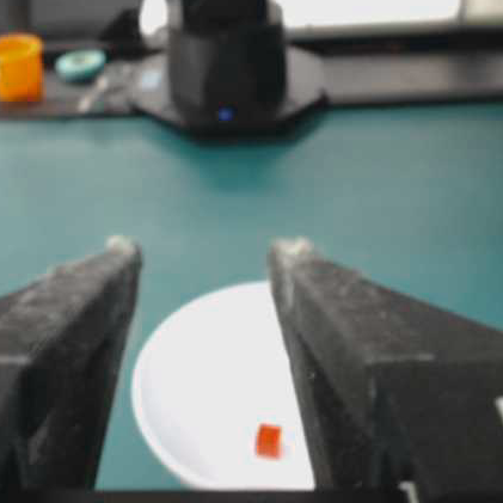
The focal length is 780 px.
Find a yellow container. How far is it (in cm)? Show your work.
Position in the image: (10, 55)
Edges: (11, 35), (11, 102)
Size in the image = 102 - 35 = 67 px
Physical size ≈ 7.2 cm
Depth = focal length · physical size / size in the image = 780 · 7.2 / 67 = 83.8 cm
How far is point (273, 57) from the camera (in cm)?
77.8
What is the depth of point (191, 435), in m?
0.44
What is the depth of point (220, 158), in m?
0.75
